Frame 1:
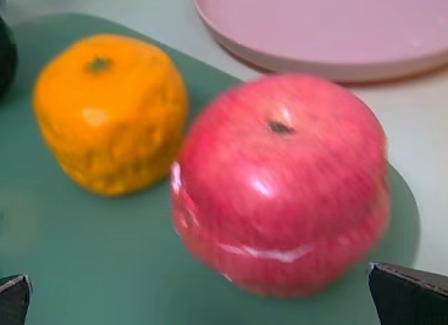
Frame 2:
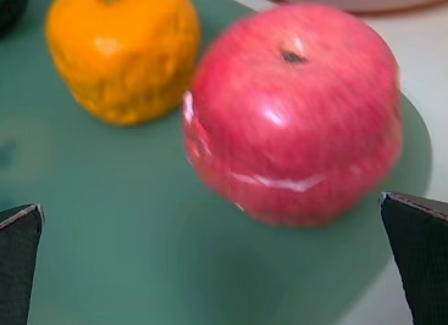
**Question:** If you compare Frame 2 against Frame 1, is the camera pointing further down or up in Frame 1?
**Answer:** up

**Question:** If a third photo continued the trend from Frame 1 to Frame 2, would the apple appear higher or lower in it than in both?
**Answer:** higher

